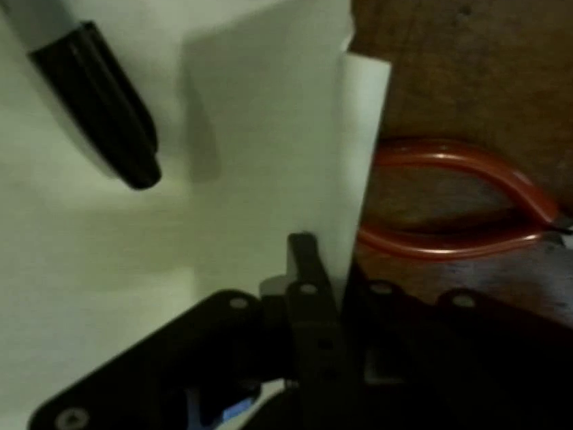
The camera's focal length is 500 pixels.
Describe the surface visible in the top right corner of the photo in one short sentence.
It is a dark brown wooden surface.

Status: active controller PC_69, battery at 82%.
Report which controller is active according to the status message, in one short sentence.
The active controller is PC_69.

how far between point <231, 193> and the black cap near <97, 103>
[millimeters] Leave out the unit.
59

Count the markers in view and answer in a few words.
Just one marker.

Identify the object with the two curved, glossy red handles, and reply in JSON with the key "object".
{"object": "pliers"}

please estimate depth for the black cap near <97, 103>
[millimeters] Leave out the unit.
127

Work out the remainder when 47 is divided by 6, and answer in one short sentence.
The remainder when 47 is divided by 6 is 5.

